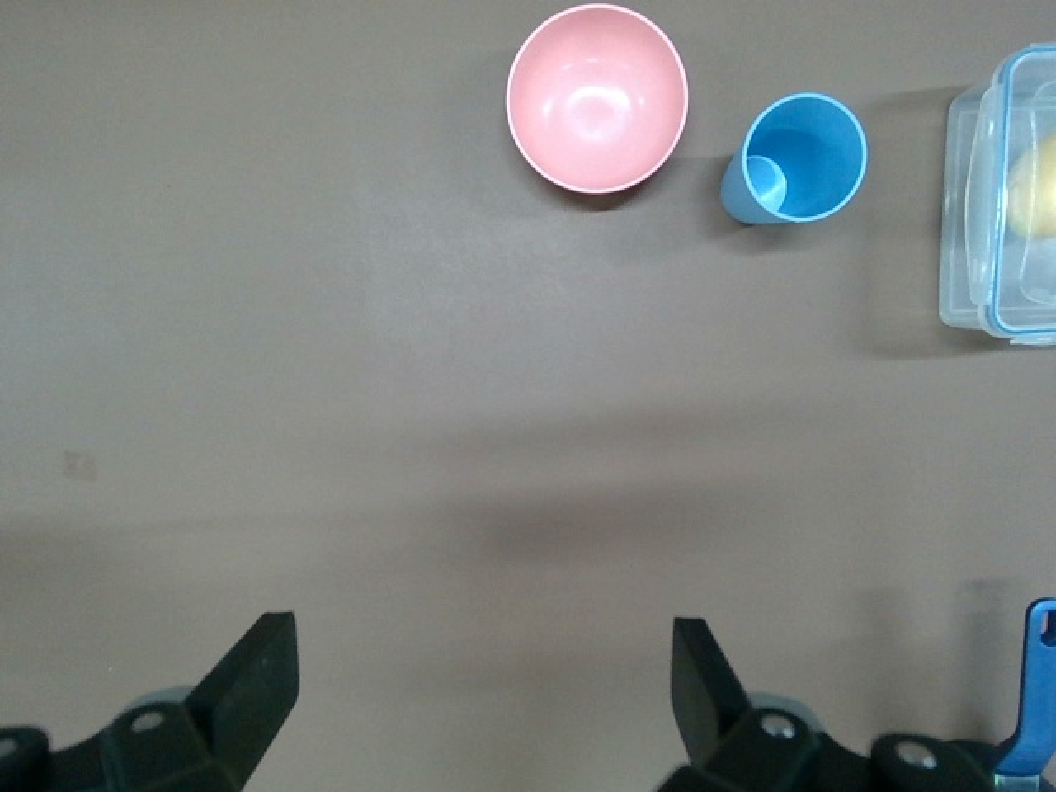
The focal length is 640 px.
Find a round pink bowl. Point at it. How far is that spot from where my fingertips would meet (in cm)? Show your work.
Where the fingertips would meet: pixel (490, 631), depth: about 16.4 cm
Round pink bowl: pixel (596, 99), depth: about 51.0 cm
Ahead = object depth - fingertip depth = 51.0 - 16.4 = 34.6 cm
Right of the fingertips: about 6.2 cm
Down from the fingertips: about -29.9 cm
Total distance = sqrt(ahead^2 + right^2 + down^2) = sqrt(34.6^2 + 6.2^2 + (-29.9)^2) = 46.1 cm
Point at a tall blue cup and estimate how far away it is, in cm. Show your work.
Pixel: (797, 159)
Edges: (793, 94), (793, 223)
Size in the image = 223 - 94 = 129 px
Actual size: about 9.6 cm
Depth = focal length * actual size / size in the image = 640 * 9.6 / 129 = 47.6 cm
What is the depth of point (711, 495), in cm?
55.8
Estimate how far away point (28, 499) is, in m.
0.571
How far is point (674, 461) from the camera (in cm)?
55.5
